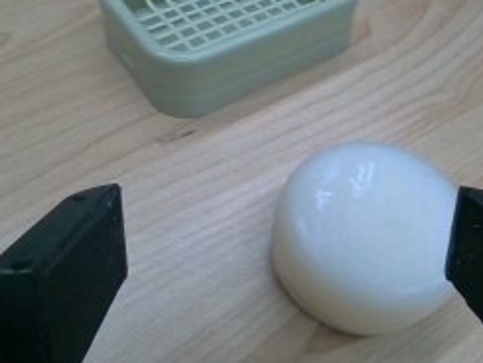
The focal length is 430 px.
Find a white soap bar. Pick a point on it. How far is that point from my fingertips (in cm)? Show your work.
Where the fingertips would meet: at (281, 214), depth ≈ 11.4 cm
White soap bar: at (363, 235), depth ≈ 13.5 cm
Ahead = object depth - fingertip depth = 13.5 - 11.4 = 2.1 cm
Right of the fingertips ≈ 2.8 cm
Down from the fingertips ≈ 0.8 cm
Straight-line distance = sqrt(ahead^2 + right^2 + down^2) = sqrt(2.1^2 + 2.8^2 + 0.8^2) = 3.6 cm
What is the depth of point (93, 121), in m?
0.202
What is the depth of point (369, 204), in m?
0.140
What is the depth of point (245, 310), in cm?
15.6
